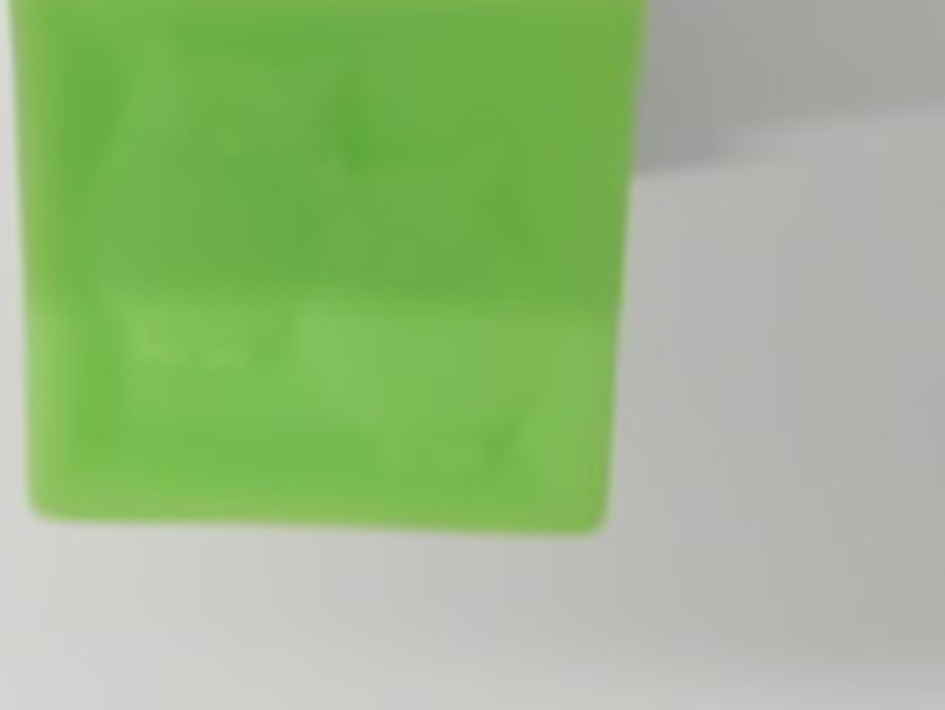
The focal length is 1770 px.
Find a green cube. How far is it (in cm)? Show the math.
Pixel: (323, 106)
Endpoints: (23, 187), (625, 205)
Size in the image = sqrt((625 - 23)**2 + (205 - 187)**2) = 602 px
Actual size ~ 5.5 cm
Depth = focal length * actual size / size in the image = 1770 * 5.5 / 602 = 16.2 cm
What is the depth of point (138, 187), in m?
0.159
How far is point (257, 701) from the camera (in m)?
0.294
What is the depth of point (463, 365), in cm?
16.6
